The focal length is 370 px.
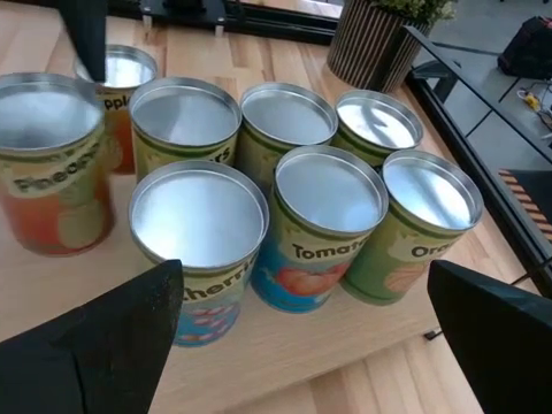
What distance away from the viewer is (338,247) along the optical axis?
0.210 m

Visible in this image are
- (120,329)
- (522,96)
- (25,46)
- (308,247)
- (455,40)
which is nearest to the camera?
(120,329)

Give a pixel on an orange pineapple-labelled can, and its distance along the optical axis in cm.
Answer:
(36,161), 19.6 cm

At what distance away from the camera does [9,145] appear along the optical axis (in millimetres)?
189

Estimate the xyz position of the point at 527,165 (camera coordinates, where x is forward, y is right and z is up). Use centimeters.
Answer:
(209.4, 142.8, 23.7)

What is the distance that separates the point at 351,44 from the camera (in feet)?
1.792

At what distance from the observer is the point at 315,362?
0.822 feet

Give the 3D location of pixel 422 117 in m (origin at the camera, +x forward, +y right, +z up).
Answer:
(0.562, 0.222, 0.135)

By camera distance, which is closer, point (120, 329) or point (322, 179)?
point (120, 329)

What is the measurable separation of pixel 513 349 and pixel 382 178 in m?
0.166

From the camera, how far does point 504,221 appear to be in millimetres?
439

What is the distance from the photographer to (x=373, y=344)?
0.878 ft

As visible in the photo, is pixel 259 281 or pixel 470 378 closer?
pixel 470 378

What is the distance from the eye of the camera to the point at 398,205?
0.726 feet

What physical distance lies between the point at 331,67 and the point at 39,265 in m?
0.500

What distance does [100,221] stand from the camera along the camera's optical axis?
0.258 meters

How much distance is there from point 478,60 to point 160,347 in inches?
133.77

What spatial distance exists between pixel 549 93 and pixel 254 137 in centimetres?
322.2
